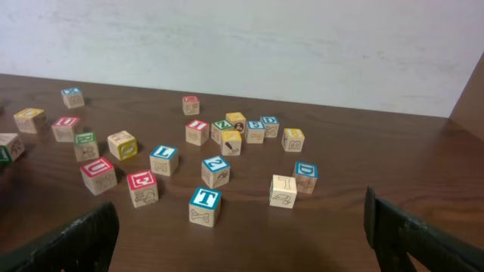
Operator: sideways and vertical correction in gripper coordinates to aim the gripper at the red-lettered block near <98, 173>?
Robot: left by 7 inches; down by 4 inches
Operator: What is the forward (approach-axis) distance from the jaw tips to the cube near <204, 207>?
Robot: roughly 6 inches
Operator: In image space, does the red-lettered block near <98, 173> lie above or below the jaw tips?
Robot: above
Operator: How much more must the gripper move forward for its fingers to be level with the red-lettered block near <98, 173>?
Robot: roughly 7 inches
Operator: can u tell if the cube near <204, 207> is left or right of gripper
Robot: left
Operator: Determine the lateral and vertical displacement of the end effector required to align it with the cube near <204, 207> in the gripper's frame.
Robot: left by 2 inches; down by 5 inches
